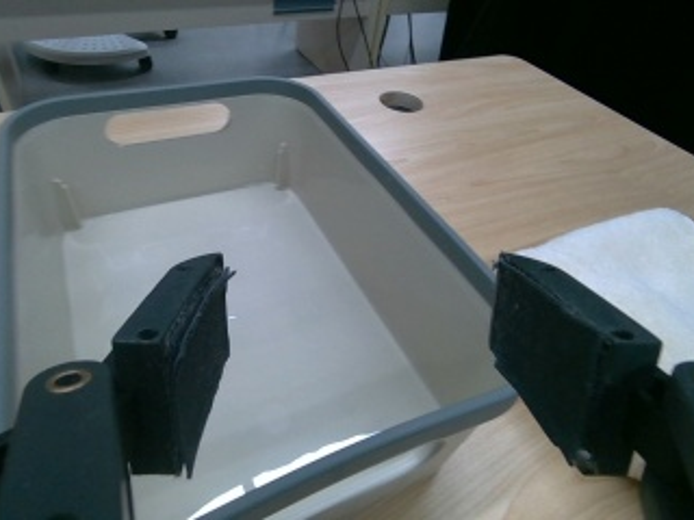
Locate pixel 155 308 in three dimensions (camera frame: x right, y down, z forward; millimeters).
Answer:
(-31, 8, 75)

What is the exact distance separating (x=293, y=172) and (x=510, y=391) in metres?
0.250

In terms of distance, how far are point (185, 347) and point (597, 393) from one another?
2.49 inches

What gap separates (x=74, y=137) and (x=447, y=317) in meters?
0.252

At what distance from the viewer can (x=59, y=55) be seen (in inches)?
60.85

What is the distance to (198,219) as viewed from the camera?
33.9 centimetres

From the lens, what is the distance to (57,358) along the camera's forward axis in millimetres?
209

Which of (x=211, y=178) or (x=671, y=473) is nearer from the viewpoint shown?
(x=671, y=473)

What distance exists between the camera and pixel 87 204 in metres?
0.315

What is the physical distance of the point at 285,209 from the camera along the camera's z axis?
14.20 inches

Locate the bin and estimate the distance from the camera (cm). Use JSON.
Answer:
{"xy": [267, 308], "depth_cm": 29.1}

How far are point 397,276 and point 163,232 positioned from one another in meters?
0.169

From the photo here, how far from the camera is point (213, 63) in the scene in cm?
184.9

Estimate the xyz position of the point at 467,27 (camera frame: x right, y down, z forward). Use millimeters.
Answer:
(345, -674, 1386)

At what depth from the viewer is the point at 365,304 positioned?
30.4 centimetres

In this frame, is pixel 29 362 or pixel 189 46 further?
pixel 189 46

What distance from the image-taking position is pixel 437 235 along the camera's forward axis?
0.236 metres

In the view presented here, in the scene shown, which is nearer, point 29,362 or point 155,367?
point 155,367
